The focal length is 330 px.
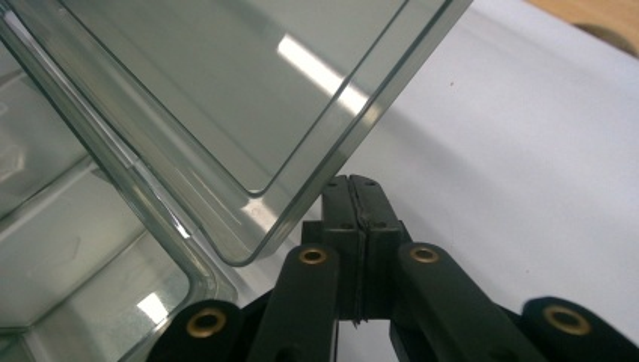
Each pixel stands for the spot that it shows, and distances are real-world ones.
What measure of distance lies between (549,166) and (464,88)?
5.0 cm

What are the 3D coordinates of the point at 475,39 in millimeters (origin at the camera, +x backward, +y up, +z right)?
(-166, 72, 80)

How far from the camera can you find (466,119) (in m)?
0.149

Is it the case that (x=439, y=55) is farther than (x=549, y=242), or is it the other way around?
(x=439, y=55)

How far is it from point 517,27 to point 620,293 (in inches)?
5.12

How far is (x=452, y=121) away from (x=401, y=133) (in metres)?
0.024

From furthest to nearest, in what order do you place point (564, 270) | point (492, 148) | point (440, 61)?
point (440, 61), point (492, 148), point (564, 270)

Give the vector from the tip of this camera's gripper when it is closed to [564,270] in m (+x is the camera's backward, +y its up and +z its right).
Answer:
(-0.008, -0.027, 0.082)

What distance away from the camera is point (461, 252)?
12.5 cm

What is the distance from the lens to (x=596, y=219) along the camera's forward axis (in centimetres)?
12.8

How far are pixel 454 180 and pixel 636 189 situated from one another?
73 millimetres

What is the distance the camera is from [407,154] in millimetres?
143

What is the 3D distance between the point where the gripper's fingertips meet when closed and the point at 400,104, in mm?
66

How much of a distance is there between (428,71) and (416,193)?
0.213 feet

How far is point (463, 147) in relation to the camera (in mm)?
143

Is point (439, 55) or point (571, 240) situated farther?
point (439, 55)

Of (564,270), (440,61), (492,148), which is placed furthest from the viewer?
(440,61)

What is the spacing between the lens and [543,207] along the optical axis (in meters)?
0.130

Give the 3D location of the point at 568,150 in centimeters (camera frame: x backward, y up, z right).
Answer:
(-14.0, 1.3, 10.7)

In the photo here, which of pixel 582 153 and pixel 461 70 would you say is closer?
pixel 582 153

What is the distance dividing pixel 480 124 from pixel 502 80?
0.028m

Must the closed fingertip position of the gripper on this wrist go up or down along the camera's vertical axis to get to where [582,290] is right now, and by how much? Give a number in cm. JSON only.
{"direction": "down", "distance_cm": 3.3}

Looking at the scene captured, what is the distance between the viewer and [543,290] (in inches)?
4.64

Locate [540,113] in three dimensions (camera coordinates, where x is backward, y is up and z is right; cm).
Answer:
(-14.7, 3.0, 10.0)

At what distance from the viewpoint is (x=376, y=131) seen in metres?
0.149

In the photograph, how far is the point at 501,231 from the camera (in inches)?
5.01
